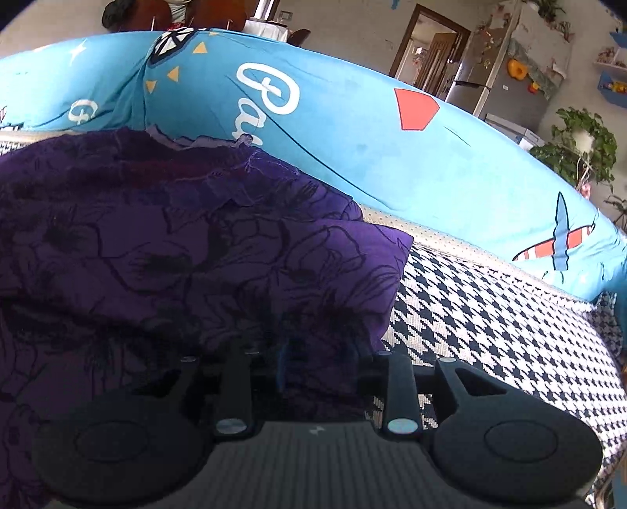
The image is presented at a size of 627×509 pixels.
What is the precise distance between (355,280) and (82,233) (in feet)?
0.661

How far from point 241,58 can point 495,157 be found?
1.129 feet

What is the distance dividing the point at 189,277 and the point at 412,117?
0.299 m

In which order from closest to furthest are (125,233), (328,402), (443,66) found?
(328,402) → (125,233) → (443,66)

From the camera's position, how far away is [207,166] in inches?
10.63

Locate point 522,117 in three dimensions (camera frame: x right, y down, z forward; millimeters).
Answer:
(1544, -1154, 1540)

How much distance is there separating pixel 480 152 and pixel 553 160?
133.3 cm

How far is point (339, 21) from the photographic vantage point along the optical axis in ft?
8.914

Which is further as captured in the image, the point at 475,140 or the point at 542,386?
the point at 475,140

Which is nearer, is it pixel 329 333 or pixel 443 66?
pixel 329 333

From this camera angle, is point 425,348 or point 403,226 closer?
point 425,348

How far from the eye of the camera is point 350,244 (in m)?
0.208

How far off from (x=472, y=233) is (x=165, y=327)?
0.361 metres

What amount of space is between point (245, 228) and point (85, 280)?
12.0 cm

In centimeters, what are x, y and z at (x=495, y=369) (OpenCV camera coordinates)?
(15.3, 8.3, 20.5)

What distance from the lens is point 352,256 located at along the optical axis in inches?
7.62

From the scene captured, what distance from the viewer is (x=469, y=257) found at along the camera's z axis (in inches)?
12.92

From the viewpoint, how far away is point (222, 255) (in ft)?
0.607

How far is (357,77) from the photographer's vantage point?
0.285m

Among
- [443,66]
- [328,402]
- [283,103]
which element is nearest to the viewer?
[328,402]

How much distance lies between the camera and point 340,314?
0.533 feet

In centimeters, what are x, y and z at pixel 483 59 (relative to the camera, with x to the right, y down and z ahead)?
(125.3, -159.2, 147.6)

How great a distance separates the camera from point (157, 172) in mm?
243
